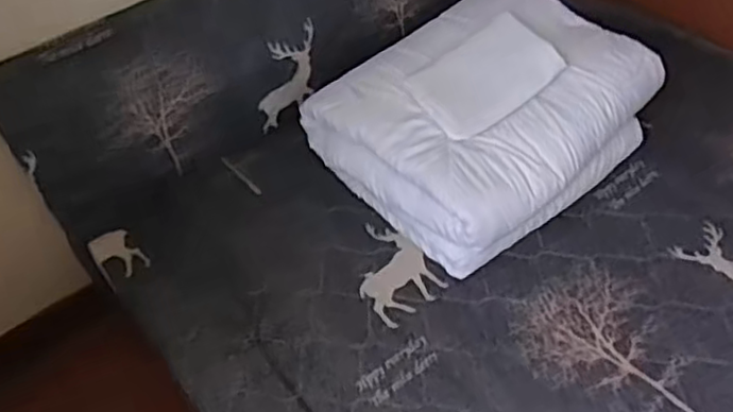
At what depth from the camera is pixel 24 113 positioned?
1383mm

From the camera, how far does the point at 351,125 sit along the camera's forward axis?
1.420m

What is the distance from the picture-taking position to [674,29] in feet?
5.670

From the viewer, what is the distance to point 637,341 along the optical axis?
126.1cm

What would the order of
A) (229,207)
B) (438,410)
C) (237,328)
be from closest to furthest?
(438,410)
(237,328)
(229,207)

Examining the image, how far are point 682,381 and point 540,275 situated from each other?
30.6cm

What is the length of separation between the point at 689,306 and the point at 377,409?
1.947 ft

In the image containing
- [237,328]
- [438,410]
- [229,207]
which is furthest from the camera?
[229,207]

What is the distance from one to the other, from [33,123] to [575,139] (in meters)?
1.040

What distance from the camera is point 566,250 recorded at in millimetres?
1418

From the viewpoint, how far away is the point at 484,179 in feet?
4.301

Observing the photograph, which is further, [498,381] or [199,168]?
[199,168]

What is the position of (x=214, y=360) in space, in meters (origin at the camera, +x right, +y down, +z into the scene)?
(-0.270, 0.273, 1.292)

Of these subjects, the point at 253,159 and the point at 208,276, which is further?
the point at 253,159

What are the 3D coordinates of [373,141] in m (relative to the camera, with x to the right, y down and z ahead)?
(0.014, -0.126, 1.416)

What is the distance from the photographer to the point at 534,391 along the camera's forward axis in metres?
1.222

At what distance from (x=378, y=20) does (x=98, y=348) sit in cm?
99.4

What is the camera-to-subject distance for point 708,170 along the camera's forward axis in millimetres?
1485

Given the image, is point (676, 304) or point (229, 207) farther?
point (229, 207)

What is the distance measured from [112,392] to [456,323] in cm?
80.6

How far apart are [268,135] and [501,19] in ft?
1.908

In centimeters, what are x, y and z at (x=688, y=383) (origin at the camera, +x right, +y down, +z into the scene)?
(54.1, 29.8, 121.4)

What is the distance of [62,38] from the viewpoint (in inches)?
53.32
